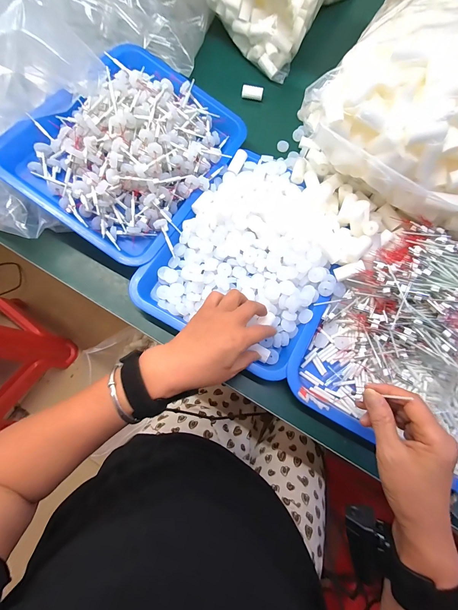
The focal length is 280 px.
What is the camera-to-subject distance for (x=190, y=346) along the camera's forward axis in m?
0.299

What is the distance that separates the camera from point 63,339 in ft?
3.517

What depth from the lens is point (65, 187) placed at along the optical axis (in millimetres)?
391

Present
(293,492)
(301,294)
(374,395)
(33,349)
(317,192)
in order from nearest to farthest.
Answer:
(374,395)
(301,294)
(317,192)
(293,492)
(33,349)

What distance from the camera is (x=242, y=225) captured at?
1.401 feet

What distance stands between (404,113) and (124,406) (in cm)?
45.1

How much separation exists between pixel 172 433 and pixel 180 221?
14.67 inches

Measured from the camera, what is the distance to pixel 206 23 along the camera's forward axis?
1.974ft

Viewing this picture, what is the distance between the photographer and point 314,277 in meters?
0.400

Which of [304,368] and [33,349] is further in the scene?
[33,349]

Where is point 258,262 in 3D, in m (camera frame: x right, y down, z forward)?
(0.043, -0.063, 0.416)

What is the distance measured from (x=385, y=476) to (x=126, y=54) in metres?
0.688

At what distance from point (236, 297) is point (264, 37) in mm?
547

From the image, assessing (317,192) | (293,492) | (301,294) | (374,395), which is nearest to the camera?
(374,395)

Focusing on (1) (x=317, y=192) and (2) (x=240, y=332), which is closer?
(2) (x=240, y=332)

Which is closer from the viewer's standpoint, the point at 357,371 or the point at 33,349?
the point at 357,371

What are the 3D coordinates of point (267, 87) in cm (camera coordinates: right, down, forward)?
(7.9, -44.4, 57.0)

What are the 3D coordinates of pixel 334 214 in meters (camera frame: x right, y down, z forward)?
(0.161, -0.137, 0.424)

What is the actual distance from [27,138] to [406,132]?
0.508 meters

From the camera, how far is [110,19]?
476 millimetres

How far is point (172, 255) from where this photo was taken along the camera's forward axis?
0.423 metres

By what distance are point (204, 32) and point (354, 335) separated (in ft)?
2.265

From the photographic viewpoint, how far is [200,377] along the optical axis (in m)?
0.292
